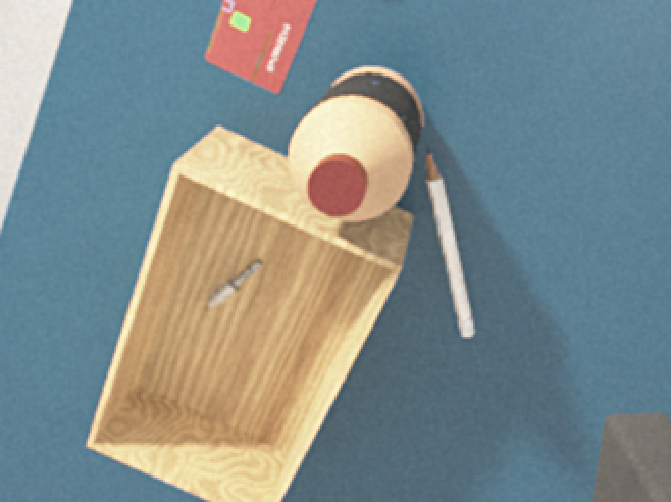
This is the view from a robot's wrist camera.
How far to the side of the end effector does the pencil @ (x=449, y=247) lie in mm? No need to be exact. Use signs: + is right.
+100
How far to the side of the end effector does the bottle @ (x=357, y=145) lie in mm? No need to be exact. Positive means right.
+29
How far to the side of the end effector does the surface at (x=472, y=103) lie in mm? No need to be exact. Use signs: + is right.
+107
